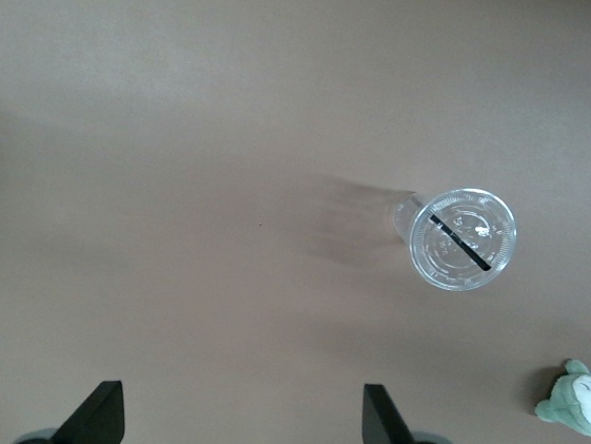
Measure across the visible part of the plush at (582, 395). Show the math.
Physical size ≈ 7.4 cm
Opposite edges: (571, 427), (590, 373)
Size in the image = √((590 - 571)² + (427 - 373)²) = 57 px
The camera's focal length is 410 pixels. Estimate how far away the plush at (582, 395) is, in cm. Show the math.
Depth = focal length × physical size / size in the image = 410 × 7.4 / 57 = 53.2 cm
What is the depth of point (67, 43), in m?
0.481
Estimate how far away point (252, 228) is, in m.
0.524
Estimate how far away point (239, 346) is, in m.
0.562
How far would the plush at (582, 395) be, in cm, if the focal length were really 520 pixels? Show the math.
Depth = focal length × physical size / size in the image = 520 × 7.4 / 57 = 67.5 cm
